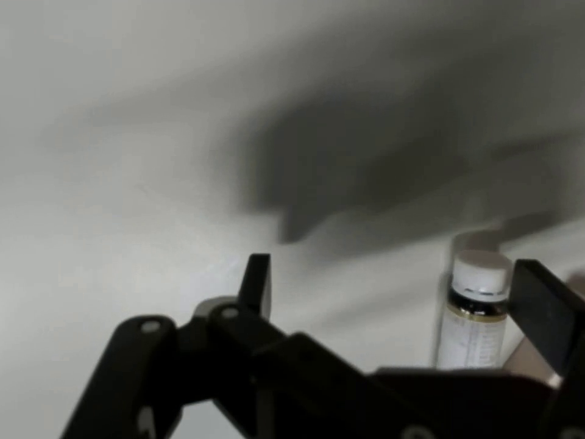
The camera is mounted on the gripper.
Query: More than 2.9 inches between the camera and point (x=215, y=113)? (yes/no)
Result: Yes
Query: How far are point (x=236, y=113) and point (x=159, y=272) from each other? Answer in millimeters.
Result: 76 millimeters
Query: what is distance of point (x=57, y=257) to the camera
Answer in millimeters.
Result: 195 millimeters
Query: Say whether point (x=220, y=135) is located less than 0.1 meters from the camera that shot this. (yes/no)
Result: No
